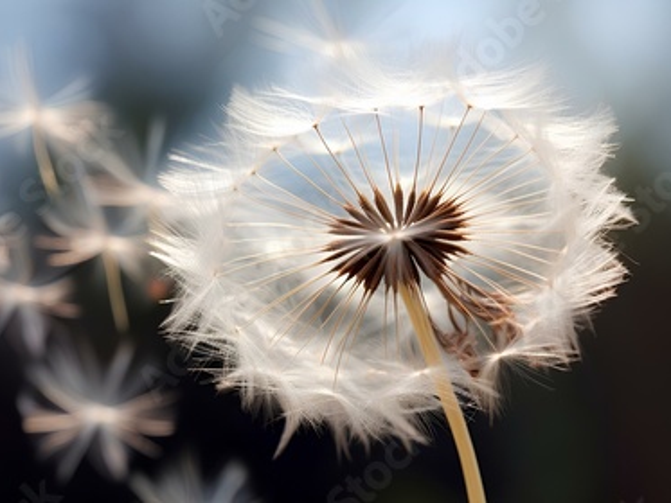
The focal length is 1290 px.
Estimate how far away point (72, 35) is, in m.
0.139
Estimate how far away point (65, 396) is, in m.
0.136
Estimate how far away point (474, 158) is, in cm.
12.6
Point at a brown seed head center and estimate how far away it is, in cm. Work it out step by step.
Location: (396, 238)
Edges: (328, 252), (465, 225)
Size in pixels = sqrt((465 - 328)^2 + (252 - 225)^2) = 140 px
Real size: about 1.3 cm
Distance = focal length * real size / size in pixels = 1290 * 1.3 / 140 = 12.0 cm
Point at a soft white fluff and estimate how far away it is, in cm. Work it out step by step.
Location: (385, 148)
Edges: (177, 299), (608, 184)
Size in pixels = sqrt((608 - 177)^2 + (299 - 184)^2) = 446 px
Real size: about 4.3 cm
Distance = focal length * real size / size in pixels = 1290 * 4.3 / 446 = 12.4 cm
